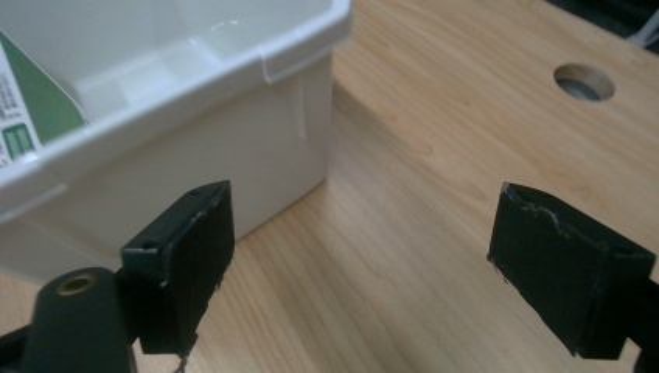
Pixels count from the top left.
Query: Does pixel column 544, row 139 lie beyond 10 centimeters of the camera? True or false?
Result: true
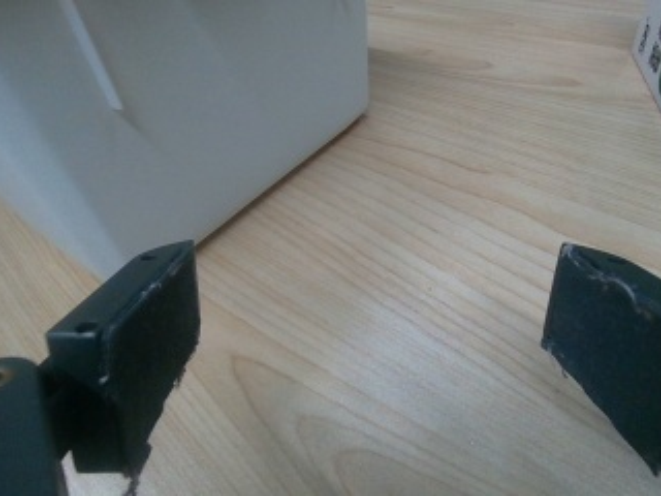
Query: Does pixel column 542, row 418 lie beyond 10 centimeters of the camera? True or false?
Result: true
